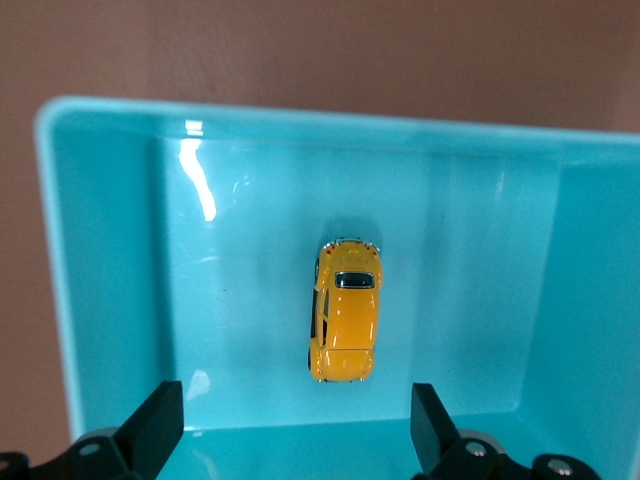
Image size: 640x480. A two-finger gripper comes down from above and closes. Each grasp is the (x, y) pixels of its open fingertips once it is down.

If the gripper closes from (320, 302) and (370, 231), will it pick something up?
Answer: No

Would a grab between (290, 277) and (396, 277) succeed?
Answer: Yes

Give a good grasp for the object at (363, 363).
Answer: [[296, 302], [382, 305]]

